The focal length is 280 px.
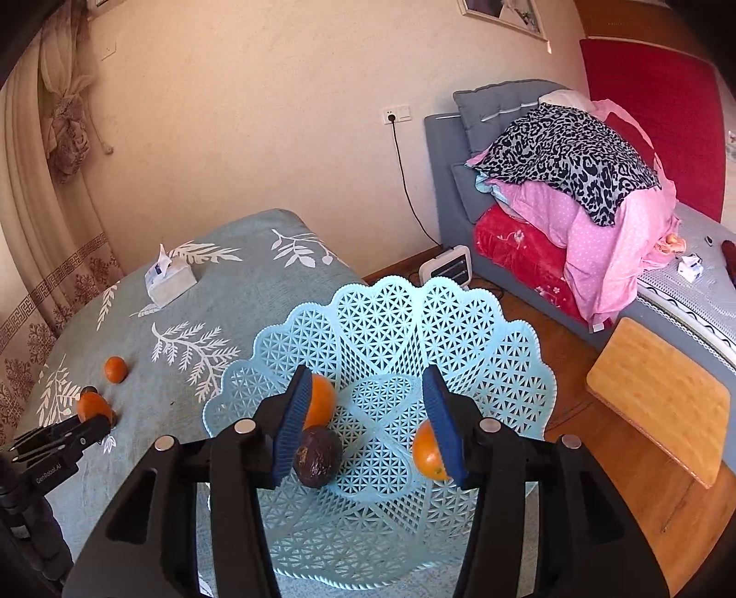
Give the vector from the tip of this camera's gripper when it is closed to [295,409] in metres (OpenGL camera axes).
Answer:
(-0.026, -0.002, 0.035)

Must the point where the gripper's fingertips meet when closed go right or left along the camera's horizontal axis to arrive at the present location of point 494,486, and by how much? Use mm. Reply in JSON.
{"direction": "right", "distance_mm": 30}

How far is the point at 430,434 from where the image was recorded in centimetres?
13.5

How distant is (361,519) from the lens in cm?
12.7

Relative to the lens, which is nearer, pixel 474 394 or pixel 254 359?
pixel 474 394

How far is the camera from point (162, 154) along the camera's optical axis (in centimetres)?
87.2

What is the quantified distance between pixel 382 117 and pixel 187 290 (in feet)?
4.156

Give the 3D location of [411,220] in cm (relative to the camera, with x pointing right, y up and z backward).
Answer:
(27.1, 47.1, -156.7)

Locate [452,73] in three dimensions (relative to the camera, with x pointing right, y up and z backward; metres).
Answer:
(0.523, 1.350, -1.205)

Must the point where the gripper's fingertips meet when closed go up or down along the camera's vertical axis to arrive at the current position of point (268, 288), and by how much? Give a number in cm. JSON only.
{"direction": "up", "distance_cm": 5.5}

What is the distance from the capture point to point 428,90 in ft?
4.005

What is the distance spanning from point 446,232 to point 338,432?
158.3 centimetres

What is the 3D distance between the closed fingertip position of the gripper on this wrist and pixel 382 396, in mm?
83

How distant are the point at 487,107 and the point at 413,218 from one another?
789mm

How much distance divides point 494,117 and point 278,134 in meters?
1.108

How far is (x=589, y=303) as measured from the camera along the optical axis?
82.7 centimetres

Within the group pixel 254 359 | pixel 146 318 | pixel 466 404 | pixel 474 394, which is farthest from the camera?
pixel 146 318

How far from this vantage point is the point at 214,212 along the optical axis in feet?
3.629

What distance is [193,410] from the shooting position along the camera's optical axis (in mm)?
235

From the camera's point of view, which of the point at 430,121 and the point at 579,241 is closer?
the point at 579,241

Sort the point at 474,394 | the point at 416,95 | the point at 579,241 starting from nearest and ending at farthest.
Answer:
the point at 474,394
the point at 579,241
the point at 416,95

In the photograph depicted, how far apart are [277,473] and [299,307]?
182 mm

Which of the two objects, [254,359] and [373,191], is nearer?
[254,359]

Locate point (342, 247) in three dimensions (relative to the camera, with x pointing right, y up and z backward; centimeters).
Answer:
(-11.7, 28.8, -146.6)

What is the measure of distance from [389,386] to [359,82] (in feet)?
4.700

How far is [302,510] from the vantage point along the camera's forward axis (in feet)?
0.435

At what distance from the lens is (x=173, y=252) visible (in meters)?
0.573
